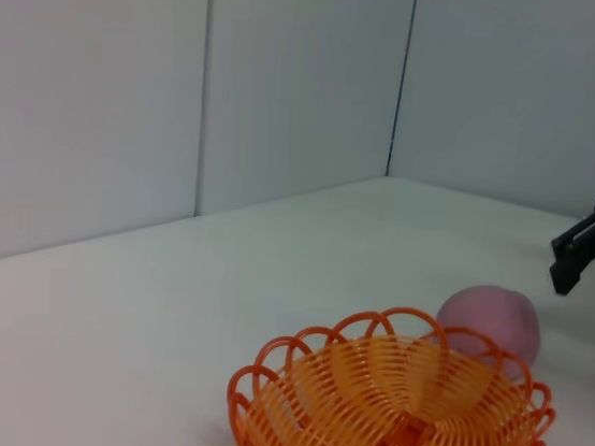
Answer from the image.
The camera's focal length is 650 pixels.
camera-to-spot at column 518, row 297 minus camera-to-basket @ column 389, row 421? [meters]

about 0.079 m

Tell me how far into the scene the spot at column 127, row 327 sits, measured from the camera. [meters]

about 0.425 m

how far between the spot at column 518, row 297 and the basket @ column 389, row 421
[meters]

about 0.133 m

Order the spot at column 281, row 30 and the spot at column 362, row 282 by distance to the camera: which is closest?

the spot at column 362, row 282

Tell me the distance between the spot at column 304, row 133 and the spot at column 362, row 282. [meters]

about 0.284 m

